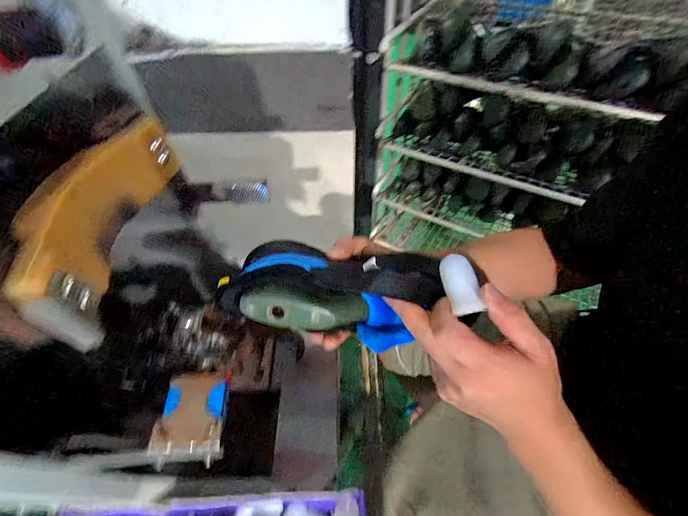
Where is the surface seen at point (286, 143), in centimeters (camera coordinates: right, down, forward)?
(-16.3, -32.8, 91.1)

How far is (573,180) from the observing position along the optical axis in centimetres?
77.7

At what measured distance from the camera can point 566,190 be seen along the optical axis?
0.787m

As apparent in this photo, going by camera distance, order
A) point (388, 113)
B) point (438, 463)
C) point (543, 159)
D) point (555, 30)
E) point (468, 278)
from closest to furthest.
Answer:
1. point (468, 278)
2. point (438, 463)
3. point (555, 30)
4. point (543, 159)
5. point (388, 113)

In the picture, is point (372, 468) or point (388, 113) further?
point (388, 113)

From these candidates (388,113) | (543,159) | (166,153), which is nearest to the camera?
(166,153)

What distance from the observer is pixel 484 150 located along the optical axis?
868 mm

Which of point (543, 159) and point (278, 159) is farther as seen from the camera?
point (278, 159)

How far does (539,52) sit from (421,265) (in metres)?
0.609

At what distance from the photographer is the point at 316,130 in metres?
0.893

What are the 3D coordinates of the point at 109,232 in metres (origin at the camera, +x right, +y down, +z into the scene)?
(-0.194, -0.021, 0.263)

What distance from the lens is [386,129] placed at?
3.055 ft

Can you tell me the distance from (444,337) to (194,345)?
0.306 metres

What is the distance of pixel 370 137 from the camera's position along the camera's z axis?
3.066ft

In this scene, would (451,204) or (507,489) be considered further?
(451,204)

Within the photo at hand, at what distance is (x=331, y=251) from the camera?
359 mm

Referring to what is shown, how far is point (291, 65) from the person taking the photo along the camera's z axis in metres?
0.743

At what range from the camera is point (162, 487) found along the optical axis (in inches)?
13.71

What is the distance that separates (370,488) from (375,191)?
2.703 ft

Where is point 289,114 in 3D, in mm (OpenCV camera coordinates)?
(-146, -382, 851)

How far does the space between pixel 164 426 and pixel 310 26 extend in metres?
1.100

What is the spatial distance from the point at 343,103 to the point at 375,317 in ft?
2.282

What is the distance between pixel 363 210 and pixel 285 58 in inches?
21.38
